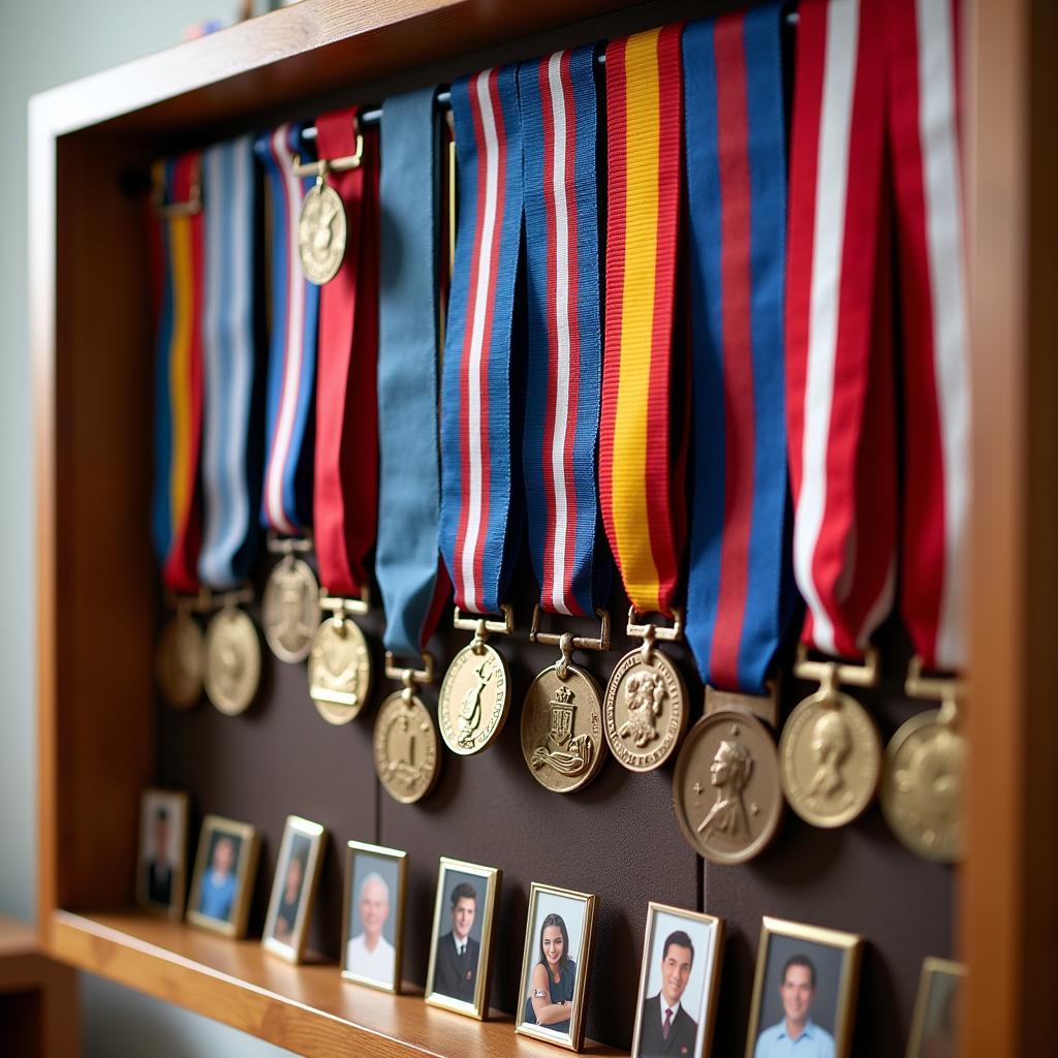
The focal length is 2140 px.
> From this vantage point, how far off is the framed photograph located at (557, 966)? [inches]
30.5 in
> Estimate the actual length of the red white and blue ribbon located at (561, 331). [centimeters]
20.2 cm
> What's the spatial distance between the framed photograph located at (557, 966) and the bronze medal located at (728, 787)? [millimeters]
100 mm
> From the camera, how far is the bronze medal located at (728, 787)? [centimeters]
73.3 cm
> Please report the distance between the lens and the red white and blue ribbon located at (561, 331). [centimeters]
77.6 cm
